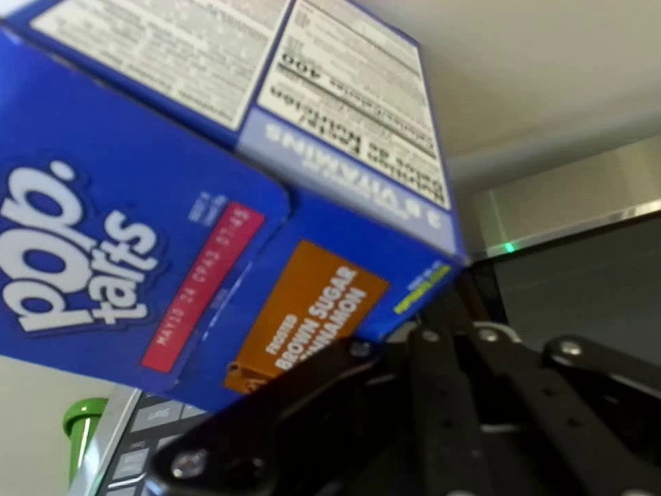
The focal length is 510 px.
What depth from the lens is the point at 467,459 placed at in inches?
3.02

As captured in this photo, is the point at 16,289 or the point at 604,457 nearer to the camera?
the point at 604,457

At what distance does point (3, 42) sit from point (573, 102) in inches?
8.83

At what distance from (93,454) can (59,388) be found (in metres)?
0.179

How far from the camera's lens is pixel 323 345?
12.6cm

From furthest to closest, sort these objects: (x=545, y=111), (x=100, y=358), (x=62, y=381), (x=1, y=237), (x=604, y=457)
1. (x=62, y=381)
2. (x=545, y=111)
3. (x=100, y=358)
4. (x=1, y=237)
5. (x=604, y=457)

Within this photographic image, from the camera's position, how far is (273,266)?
0.358ft

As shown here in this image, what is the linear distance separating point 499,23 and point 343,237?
15.5 centimetres

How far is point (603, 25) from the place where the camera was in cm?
20.9

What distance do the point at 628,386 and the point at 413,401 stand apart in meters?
0.048

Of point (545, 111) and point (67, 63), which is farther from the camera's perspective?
point (545, 111)

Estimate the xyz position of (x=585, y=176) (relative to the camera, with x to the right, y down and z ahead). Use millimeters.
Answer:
(126, -36, 247)

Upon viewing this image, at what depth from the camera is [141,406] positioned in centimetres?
24.5

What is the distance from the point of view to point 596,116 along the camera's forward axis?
23.4cm

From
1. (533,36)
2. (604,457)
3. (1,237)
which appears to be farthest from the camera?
(533,36)

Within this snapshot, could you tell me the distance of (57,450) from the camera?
45.2 cm

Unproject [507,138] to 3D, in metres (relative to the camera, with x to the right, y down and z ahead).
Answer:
(0.086, -0.053, 0.242)

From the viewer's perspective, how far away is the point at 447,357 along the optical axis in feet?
0.379

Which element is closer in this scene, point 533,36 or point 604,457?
point 604,457

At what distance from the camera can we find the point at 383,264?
10.9 centimetres

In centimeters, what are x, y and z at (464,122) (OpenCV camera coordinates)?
(6.4, -5.9, 23.8)

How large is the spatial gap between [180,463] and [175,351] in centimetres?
4.6

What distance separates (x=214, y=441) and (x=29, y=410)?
0.401 metres
